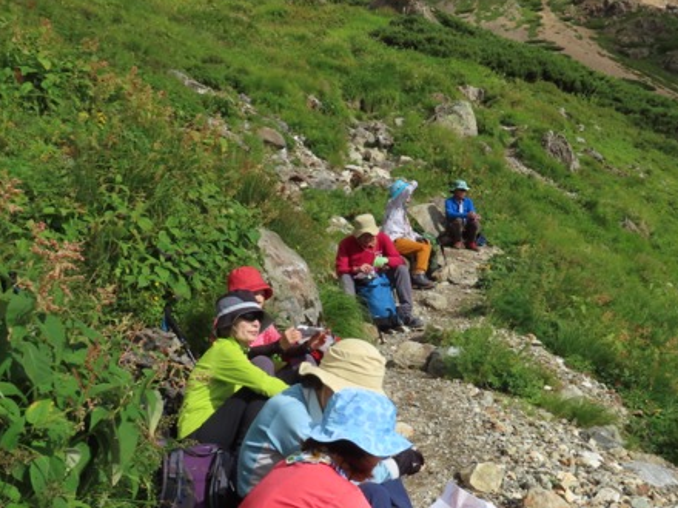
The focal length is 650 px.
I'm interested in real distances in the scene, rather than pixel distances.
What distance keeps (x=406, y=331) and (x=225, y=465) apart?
5037mm

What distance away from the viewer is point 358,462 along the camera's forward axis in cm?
287

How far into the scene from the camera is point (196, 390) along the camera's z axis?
4470 millimetres

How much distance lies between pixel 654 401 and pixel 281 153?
25.6 feet

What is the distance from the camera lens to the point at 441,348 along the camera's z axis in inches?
294

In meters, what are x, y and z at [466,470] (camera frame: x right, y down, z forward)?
(1.04, 1.78, 5.11)

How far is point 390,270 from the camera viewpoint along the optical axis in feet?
28.4

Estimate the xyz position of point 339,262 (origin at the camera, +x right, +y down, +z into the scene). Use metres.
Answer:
(0.03, 0.13, 8.46)

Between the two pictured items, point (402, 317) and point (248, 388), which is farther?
point (402, 317)

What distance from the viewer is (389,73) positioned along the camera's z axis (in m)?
18.7

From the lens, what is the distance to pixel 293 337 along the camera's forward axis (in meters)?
5.27

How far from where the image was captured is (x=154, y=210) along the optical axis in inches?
239

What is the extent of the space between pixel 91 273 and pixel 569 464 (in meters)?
4.26

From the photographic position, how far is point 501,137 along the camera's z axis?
17672 millimetres

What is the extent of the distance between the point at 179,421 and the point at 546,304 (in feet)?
20.8

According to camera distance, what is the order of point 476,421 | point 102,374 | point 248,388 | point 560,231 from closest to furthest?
point 102,374 → point 248,388 → point 476,421 → point 560,231

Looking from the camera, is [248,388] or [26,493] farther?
[248,388]

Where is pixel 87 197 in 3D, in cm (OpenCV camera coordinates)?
(-211, -45, 580)

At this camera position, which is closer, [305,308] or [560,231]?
[305,308]

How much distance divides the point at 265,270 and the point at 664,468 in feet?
14.2

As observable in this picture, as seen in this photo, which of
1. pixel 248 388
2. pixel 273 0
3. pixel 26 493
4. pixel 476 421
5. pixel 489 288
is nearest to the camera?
pixel 26 493

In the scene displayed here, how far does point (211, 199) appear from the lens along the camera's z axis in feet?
21.7

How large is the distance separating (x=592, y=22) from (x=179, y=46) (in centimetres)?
4959
